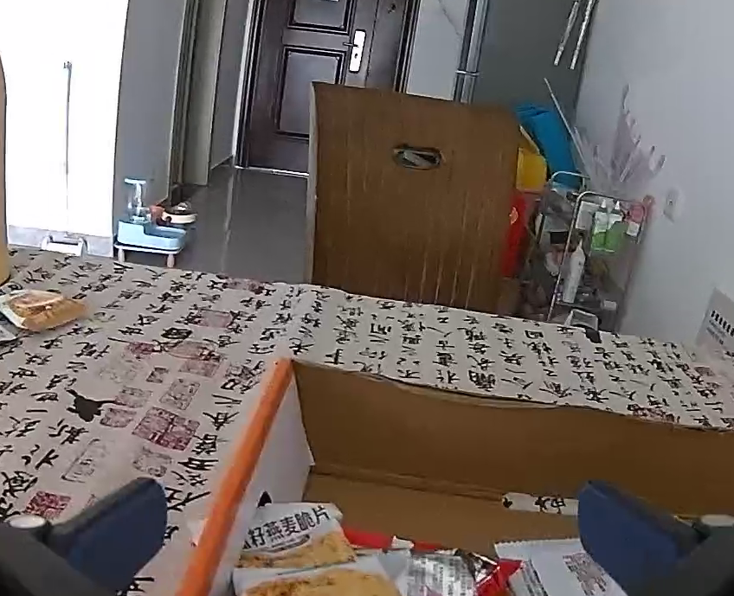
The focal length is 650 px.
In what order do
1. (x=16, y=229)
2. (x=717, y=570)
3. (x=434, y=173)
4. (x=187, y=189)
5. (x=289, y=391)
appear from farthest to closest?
(x=187, y=189) > (x=16, y=229) > (x=434, y=173) > (x=289, y=391) > (x=717, y=570)

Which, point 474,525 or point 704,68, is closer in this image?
point 474,525

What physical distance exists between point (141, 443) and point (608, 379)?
381 millimetres

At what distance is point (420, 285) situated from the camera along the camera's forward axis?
1.17 meters

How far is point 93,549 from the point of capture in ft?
0.32

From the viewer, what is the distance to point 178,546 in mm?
283

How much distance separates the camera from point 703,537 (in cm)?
8.9

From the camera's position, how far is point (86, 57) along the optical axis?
2340 millimetres

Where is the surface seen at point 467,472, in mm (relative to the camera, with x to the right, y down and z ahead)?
(56, 96, 347)

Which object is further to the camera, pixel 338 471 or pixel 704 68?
pixel 704 68

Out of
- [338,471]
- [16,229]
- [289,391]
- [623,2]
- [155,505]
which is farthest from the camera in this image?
[16,229]

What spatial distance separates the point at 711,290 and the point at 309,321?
1.31m

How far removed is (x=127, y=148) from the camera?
8.712ft

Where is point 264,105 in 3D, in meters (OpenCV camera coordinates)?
(-0.736, -1.382, 4.477)

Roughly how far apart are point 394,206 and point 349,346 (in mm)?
629

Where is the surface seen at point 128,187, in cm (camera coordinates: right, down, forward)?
(-104.4, -49.2, 268.3)

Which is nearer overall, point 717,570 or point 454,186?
point 717,570

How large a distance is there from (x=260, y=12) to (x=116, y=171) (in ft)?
7.57

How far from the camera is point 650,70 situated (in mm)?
1995

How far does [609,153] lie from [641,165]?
33.5 centimetres

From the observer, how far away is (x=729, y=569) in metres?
0.07

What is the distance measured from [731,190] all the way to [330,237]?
1.04m

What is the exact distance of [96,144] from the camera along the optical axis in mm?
2480
